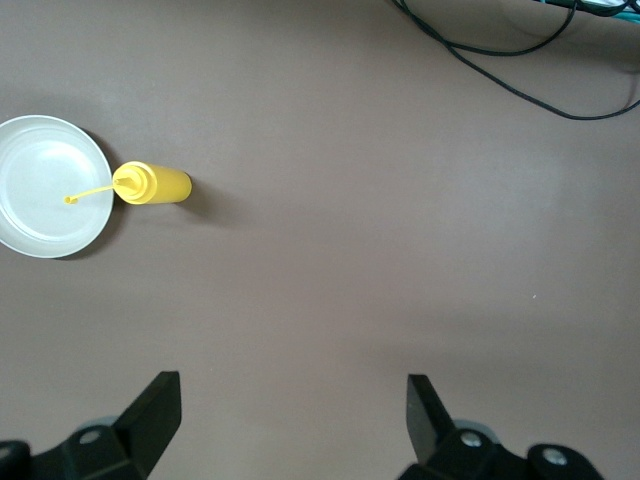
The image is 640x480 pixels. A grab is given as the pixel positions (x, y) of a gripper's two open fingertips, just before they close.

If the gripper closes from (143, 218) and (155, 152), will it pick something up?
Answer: No

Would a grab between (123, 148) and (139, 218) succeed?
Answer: Yes

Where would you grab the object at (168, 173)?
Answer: [[135, 212], [137, 153]]

